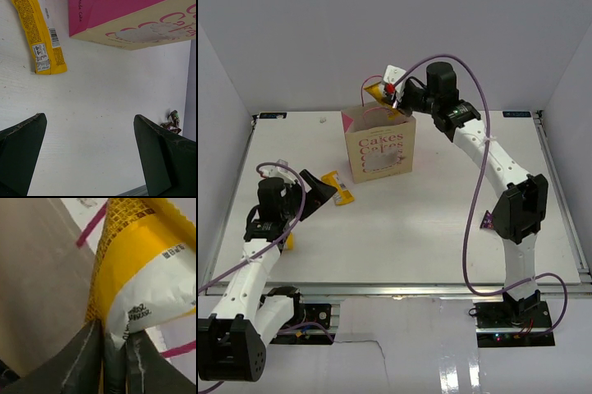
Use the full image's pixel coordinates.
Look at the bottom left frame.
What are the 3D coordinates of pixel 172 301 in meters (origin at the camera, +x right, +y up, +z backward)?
(0.023, -0.002, -0.119)

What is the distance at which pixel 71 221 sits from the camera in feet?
0.786

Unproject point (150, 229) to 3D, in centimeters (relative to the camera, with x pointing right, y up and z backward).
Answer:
(1.7, 2.2, -12.8)

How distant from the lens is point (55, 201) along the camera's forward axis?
240mm

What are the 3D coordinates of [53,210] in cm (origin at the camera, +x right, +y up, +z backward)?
(-2.7, 5.3, -24.5)

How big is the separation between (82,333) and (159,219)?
1.76 inches

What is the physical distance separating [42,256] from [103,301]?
15.1 cm

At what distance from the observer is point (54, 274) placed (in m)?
0.273

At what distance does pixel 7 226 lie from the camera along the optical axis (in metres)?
0.274

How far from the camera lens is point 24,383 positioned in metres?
0.088

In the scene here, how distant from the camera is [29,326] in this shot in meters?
0.333

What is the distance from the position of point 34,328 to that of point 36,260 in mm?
70

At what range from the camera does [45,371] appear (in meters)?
0.095

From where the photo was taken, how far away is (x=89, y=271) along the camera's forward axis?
0.242 meters

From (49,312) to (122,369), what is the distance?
0.179 m

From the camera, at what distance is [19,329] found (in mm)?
350

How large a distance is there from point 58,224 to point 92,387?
0.486 ft
